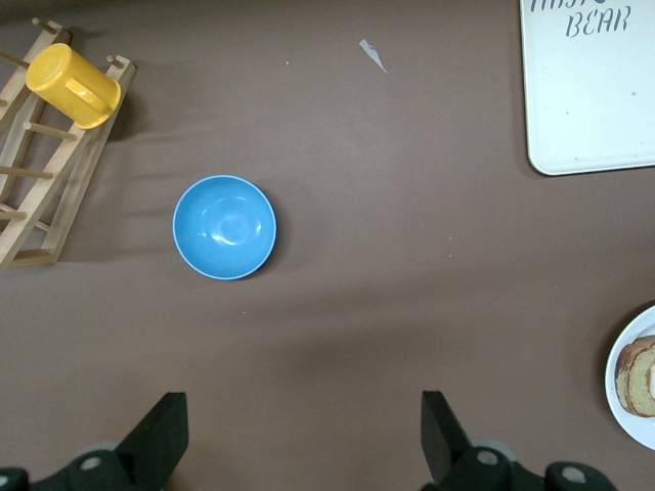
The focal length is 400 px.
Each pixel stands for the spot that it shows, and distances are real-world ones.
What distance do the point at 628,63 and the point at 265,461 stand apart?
75.4 cm

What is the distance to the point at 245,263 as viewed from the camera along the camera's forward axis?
54.3cm

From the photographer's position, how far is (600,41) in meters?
0.523

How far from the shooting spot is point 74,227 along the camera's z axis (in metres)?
0.570

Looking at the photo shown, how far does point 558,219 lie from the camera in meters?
0.545

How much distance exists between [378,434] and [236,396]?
0.215 m

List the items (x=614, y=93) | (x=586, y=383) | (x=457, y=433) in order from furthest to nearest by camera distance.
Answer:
1. (x=586, y=383)
2. (x=614, y=93)
3. (x=457, y=433)

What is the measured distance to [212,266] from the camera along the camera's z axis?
0.536 meters

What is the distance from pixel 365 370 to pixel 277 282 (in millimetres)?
180

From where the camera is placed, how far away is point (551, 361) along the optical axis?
0.562 metres

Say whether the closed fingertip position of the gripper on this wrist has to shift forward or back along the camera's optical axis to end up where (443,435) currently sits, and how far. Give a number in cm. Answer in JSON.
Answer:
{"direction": "back", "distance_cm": 4.7}

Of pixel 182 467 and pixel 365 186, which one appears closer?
pixel 365 186

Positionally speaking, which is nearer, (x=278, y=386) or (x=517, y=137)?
(x=517, y=137)

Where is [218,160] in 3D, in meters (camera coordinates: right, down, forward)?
(-0.157, -0.126, 0.555)

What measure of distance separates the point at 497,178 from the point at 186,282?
0.462 m

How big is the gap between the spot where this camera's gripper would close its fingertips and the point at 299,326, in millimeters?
411

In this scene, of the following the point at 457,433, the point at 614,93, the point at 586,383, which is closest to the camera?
the point at 457,433

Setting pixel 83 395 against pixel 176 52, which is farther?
pixel 83 395

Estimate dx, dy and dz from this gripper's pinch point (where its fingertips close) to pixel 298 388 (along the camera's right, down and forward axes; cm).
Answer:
(-3.7, 14.0, 41.4)

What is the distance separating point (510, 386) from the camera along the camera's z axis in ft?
1.861

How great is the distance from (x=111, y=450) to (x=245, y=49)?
54.5 centimetres

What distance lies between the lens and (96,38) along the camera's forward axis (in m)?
0.546

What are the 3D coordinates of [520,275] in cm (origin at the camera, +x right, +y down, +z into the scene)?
(26.6, 3.6, 55.3)

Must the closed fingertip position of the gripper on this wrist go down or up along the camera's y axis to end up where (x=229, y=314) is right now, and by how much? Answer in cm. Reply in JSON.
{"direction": "down", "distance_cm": 3.1}

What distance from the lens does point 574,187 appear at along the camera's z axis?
540 millimetres

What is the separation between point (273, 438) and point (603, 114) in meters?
0.651

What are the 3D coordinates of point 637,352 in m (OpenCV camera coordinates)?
(0.410, 0.137, 0.525)
